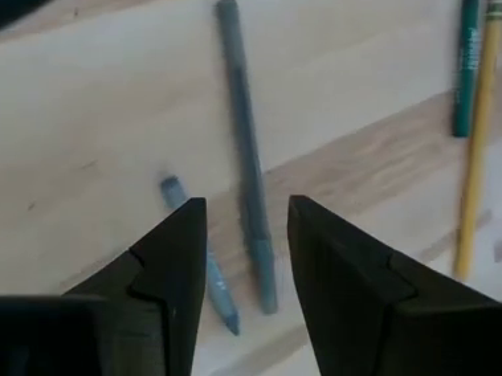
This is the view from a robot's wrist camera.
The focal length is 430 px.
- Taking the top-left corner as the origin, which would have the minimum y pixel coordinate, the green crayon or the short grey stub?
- the green crayon
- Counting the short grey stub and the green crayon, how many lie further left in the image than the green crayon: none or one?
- one
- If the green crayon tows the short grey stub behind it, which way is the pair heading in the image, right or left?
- right
